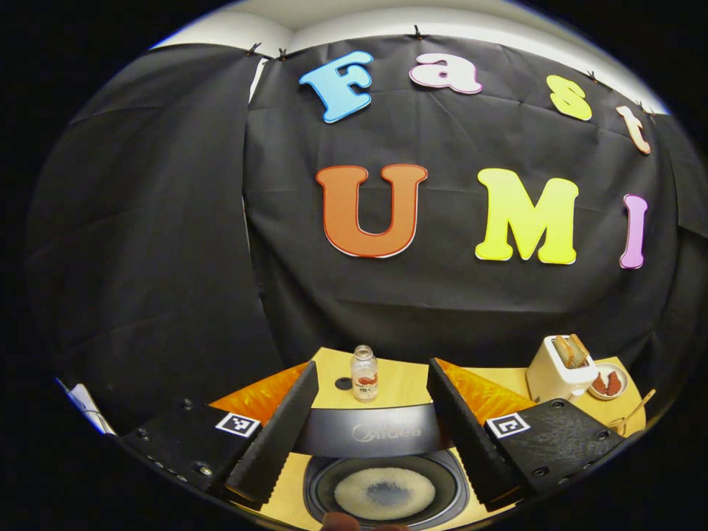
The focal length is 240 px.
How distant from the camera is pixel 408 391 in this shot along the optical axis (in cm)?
51.3

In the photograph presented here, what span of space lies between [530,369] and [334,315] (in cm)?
64.1

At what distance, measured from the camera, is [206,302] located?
650mm

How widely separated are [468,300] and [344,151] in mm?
638

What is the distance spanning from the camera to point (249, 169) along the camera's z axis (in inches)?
28.43

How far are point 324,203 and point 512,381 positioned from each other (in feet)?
2.679

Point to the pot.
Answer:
(383,493)

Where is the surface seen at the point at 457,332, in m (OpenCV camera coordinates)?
(0.318, 0.241, 0.653)

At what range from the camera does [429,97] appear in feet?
1.721

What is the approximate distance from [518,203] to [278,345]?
3.525 ft

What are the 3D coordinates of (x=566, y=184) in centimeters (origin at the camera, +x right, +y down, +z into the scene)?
(64.3, -29.2, 45.8)

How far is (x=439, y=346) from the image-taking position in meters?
0.689

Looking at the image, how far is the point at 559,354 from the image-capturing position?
1.118ft

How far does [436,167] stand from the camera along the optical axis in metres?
0.589

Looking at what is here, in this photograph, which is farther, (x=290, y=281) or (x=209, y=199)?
(x=290, y=281)

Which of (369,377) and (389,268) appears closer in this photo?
(369,377)

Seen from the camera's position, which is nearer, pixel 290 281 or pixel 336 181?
pixel 336 181

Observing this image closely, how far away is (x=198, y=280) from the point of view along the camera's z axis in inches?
24.54
